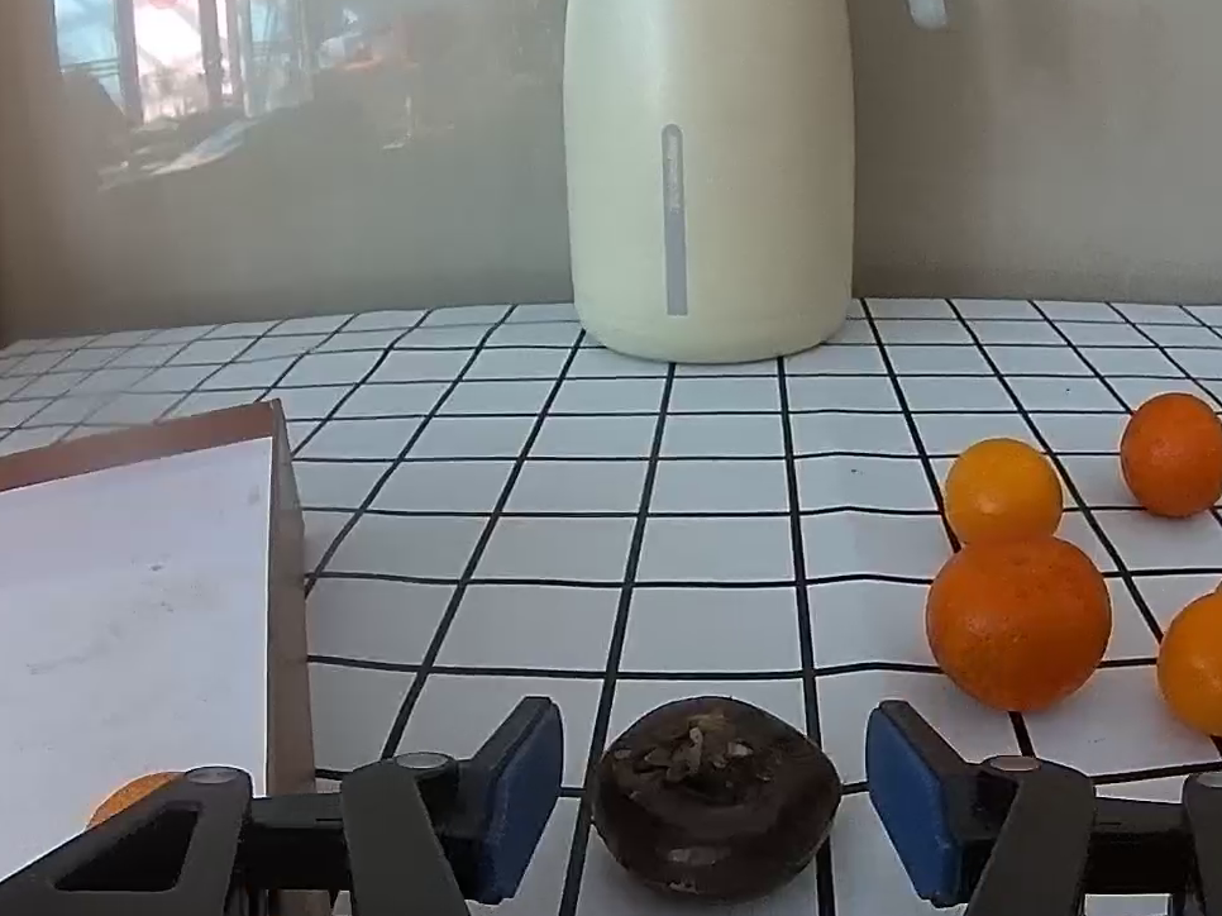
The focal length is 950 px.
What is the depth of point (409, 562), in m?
0.266
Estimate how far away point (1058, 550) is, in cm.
19.9
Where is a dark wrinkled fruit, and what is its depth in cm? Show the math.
Position in the image: (714, 798)
Endpoints: (615, 742), (809, 860)
Size in pixels = sqrt((809 - 615)^2 + (860 - 742)^2) = 227 px
Physical size ≈ 4.0 cm
Depth = focal length * physical size / size in pixels = 950 * 4.0 / 227 = 16.7 cm
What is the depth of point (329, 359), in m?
0.429
